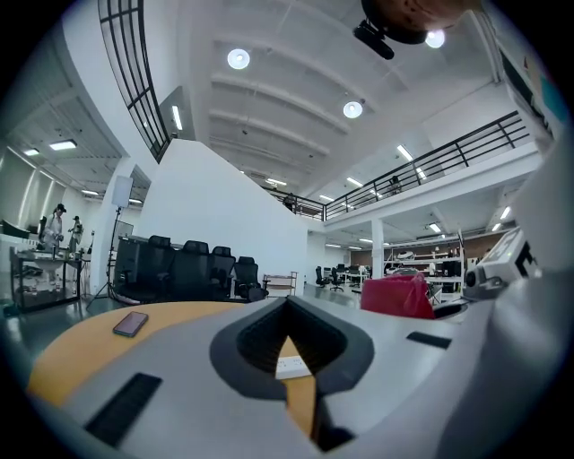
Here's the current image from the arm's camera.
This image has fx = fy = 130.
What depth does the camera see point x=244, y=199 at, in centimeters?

307.3

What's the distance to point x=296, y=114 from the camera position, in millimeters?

4501

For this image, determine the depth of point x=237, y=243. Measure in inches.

111.7

